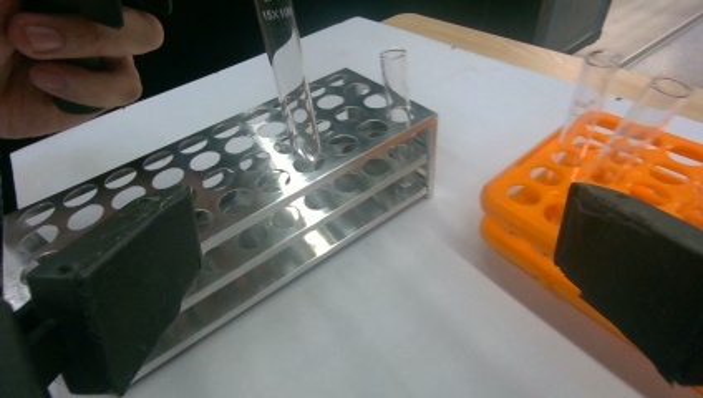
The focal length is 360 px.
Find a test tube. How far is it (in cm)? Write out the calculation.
Position in the image: (665, 95)
Edge pixels: (622, 118), (652, 141)
Size in pixels = √((652 - 622)² + (141 - 118)²) = 38 px
True size ≈ 1.6 cm
Distance = focal length × true size / size in pixels = 360 × 1.6 / 38 = 15.2 cm
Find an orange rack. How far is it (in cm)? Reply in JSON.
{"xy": [523, 196], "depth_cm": 20.7}
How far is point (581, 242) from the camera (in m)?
0.077
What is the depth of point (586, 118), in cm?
19.0
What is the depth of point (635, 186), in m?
0.198
